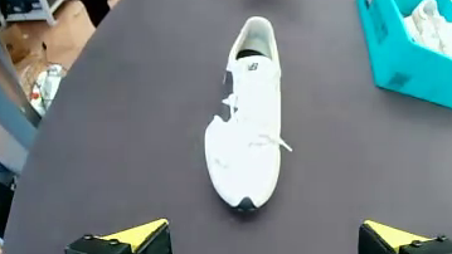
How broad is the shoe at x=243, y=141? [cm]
10 cm
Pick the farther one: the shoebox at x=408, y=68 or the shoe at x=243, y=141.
The shoebox
